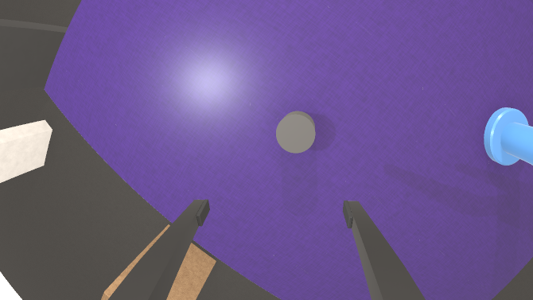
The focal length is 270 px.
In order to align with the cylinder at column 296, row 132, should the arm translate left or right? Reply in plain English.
Right!
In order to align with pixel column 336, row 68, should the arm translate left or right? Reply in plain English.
Right!
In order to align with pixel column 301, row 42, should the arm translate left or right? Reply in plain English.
Right!
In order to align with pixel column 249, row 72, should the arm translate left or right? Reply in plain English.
Left!
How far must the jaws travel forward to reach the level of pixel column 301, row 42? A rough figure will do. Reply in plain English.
About 232 mm along the axis.
